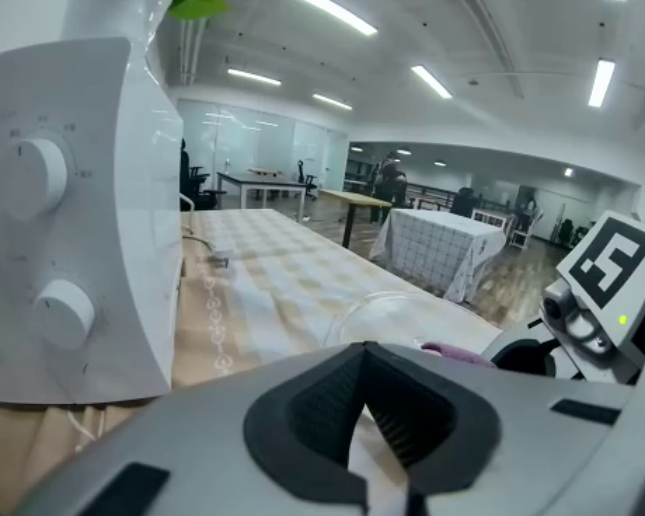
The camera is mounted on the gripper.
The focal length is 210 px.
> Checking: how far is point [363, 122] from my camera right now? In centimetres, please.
495.3 centimetres
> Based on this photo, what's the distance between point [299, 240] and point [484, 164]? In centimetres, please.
500.6 centimetres
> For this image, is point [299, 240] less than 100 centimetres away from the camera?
Yes
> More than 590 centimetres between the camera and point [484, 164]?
No
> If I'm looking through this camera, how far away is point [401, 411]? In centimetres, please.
7.2 centimetres
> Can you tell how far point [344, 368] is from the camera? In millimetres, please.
88 millimetres
